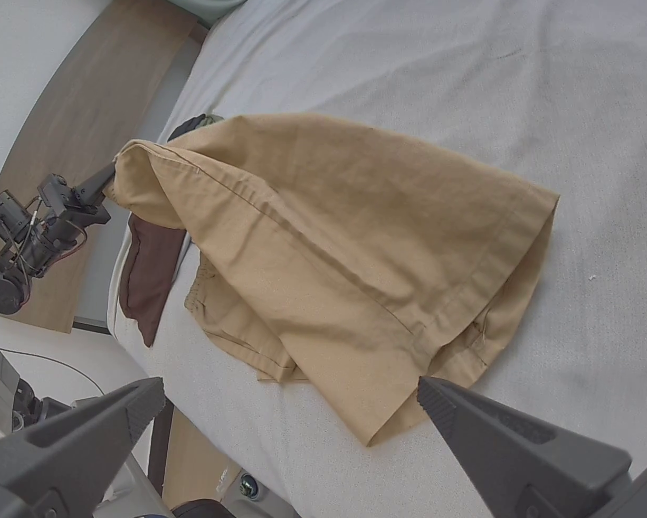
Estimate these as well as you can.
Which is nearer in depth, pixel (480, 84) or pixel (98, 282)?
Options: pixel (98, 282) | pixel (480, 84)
pixel (480, 84)
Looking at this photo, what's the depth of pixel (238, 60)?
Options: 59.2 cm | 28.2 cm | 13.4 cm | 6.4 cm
59.2 cm
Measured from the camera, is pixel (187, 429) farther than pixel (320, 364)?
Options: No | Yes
Yes
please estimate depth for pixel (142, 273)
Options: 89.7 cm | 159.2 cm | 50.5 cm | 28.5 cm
50.5 cm
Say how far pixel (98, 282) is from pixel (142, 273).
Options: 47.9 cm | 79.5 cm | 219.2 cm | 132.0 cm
47.9 cm
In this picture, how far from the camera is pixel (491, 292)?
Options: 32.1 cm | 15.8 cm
15.8 cm
